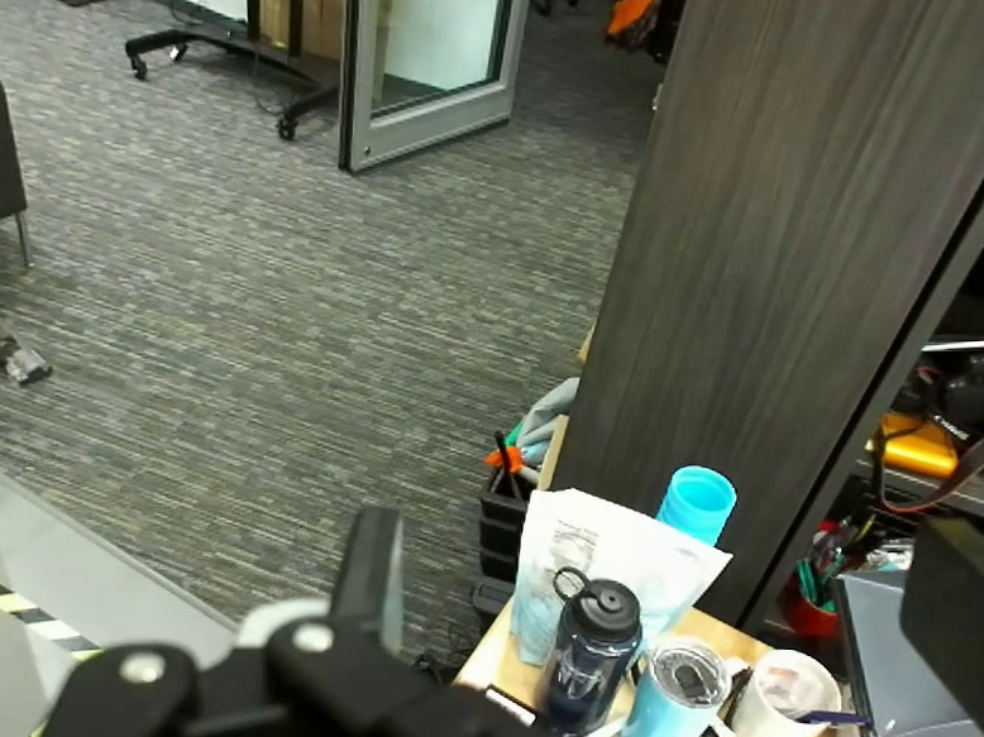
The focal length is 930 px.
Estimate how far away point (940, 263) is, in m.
1.136
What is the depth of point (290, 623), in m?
0.115
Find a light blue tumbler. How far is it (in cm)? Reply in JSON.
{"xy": [668, 718], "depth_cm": 100.8}
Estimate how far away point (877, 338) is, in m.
1.209
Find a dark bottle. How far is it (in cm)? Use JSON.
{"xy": [583, 666], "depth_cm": 102.5}
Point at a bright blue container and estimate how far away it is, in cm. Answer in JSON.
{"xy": [697, 497], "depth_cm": 117.0}
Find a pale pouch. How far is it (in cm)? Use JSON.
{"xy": [596, 550], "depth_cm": 104.5}
